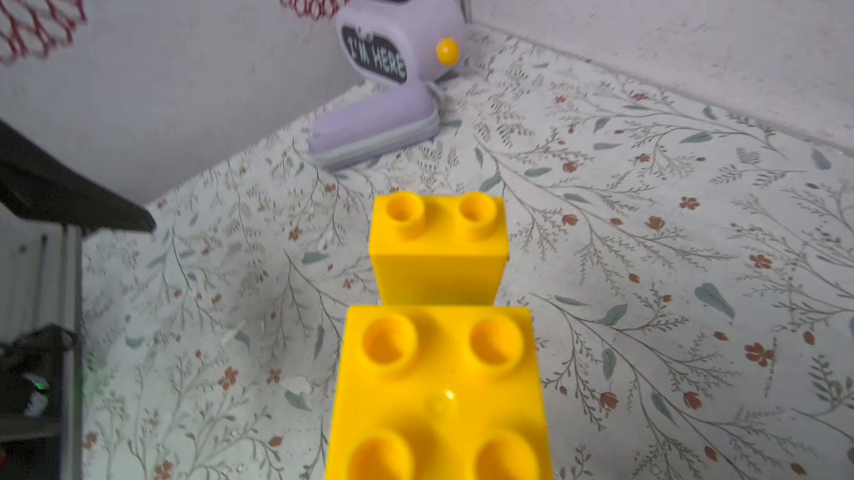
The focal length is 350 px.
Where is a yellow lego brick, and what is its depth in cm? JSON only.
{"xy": [438, 242], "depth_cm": 7.8}
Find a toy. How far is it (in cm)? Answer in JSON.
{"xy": [400, 26], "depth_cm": 45.6}
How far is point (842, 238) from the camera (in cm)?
28.4
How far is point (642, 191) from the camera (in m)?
0.35
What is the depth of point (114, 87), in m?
0.47
